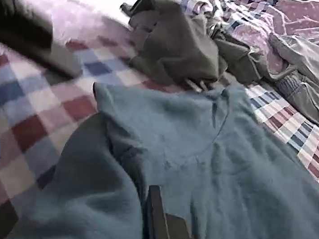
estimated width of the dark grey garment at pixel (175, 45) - 105 millimeters
